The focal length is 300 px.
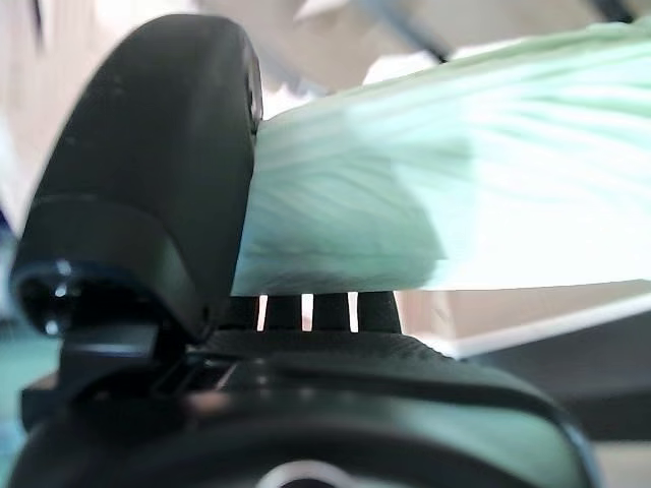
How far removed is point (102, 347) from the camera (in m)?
0.050

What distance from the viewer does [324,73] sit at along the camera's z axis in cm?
21.5

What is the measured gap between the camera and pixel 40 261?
45mm

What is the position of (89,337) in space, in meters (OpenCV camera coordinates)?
(-0.035, 0.015, 0.051)

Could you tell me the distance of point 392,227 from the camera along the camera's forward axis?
97 millimetres

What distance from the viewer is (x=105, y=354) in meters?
0.050

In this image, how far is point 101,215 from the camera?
0.155ft

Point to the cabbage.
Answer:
(458,173)

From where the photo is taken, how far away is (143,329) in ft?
0.169

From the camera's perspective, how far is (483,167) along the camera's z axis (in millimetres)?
91
